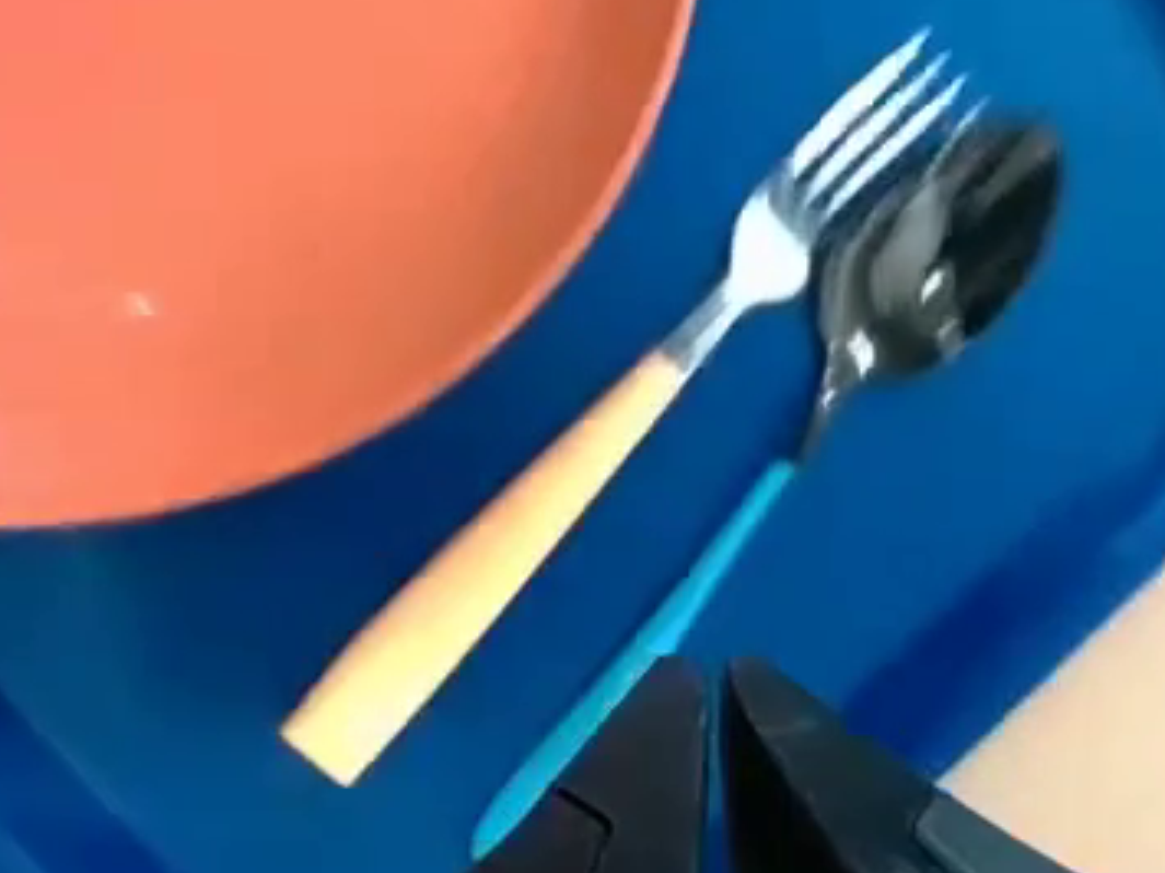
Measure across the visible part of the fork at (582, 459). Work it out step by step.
True size ≈ 23.1 cm
Opposite edges: (313, 760), (945, 56)
Apparent size = √((945 - 313)² + (760 - 56)²) = 946 px
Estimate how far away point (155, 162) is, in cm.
21.2
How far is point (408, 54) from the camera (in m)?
0.22
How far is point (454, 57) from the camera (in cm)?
21.9
